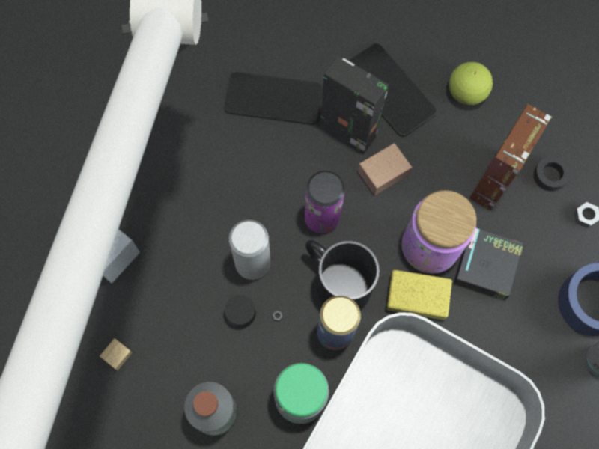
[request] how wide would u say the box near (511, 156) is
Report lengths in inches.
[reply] 1.5 in.
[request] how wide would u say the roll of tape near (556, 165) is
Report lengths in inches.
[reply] 2.3 in.
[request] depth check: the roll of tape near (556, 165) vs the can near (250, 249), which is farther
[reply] The roll of tape.
